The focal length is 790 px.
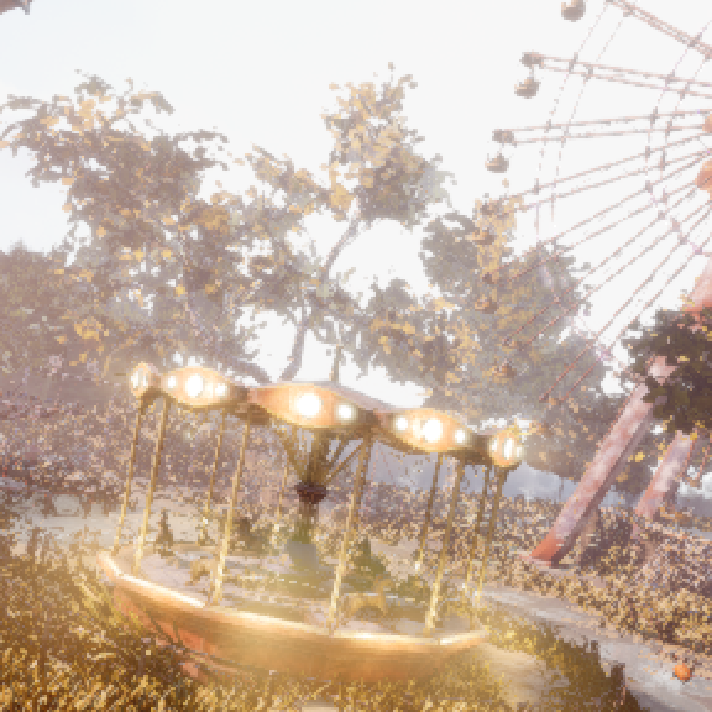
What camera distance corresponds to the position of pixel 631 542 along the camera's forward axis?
1865 inches

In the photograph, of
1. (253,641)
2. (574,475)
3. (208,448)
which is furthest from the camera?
(574,475)

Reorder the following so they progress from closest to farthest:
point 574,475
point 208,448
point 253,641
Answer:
1. point 253,641
2. point 208,448
3. point 574,475

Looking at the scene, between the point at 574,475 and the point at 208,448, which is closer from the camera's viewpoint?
the point at 208,448

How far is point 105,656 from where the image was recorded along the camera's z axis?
1232cm

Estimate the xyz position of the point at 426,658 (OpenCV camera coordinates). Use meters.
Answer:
(1.19, 5.28, 13.08)

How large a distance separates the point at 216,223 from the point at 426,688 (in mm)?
51659

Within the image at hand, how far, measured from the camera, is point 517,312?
81.4 m

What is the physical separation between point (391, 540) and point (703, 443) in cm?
2659

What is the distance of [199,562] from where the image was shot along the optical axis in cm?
1358

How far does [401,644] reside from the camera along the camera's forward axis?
12.5 meters

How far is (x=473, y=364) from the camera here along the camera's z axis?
8052 centimetres

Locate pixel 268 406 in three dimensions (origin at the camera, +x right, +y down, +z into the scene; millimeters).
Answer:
(-1427, 891, 12439)

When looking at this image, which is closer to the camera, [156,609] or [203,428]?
[156,609]

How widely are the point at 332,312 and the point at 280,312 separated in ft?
21.7

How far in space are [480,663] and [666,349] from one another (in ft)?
66.7

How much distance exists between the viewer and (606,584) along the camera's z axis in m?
41.0

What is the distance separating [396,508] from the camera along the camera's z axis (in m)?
65.6

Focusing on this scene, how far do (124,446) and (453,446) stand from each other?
166ft

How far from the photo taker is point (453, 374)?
263 ft

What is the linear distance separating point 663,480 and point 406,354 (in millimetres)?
26625

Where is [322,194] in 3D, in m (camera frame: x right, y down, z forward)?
(-3.01, -12.16, 66.21)
